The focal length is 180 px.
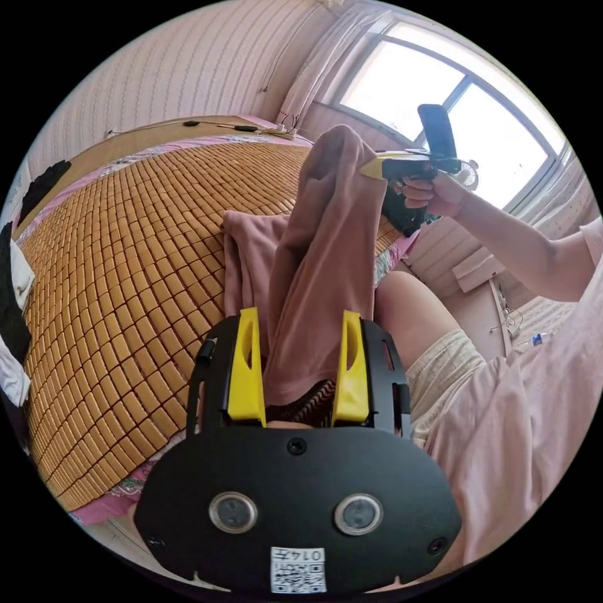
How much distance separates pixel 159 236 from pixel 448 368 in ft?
1.860

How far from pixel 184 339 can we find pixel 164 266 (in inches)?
5.34

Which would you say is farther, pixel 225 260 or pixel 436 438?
pixel 225 260

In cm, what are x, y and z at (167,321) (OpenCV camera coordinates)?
(-19.6, 2.1, 20.8)

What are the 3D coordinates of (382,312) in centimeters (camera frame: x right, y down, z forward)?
(19.3, 1.3, 41.3)

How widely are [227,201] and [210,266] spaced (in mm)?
218

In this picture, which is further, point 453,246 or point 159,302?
point 453,246

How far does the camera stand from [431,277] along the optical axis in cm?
144.4

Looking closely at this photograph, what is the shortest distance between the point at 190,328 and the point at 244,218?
0.213 metres

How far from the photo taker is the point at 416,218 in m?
0.594

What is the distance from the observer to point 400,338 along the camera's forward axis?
12.98 inches

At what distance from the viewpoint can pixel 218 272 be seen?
27.3 cm

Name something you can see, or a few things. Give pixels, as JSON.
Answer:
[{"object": "pink long sleeve", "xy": [320, 250]}, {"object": "bamboo mat", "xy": [126, 250]}]

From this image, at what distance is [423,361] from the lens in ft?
0.841

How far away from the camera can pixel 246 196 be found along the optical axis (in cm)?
40.4

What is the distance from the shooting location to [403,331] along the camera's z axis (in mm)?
333

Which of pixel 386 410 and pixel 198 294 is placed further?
pixel 198 294

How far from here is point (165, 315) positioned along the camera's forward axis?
0.211m
